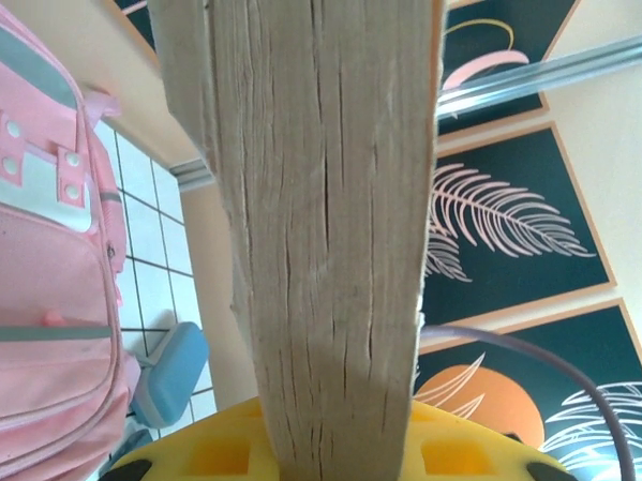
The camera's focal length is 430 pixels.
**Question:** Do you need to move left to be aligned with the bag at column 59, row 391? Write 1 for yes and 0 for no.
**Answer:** 1

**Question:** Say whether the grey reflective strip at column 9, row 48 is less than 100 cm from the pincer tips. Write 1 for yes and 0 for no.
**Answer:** 1

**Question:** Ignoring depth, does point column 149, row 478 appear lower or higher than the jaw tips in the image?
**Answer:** lower

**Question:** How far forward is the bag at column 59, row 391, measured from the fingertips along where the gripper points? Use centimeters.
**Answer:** 15 cm

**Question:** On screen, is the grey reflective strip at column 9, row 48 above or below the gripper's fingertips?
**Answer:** above

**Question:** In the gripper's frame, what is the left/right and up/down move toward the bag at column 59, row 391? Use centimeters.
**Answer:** left by 19 cm and down by 14 cm

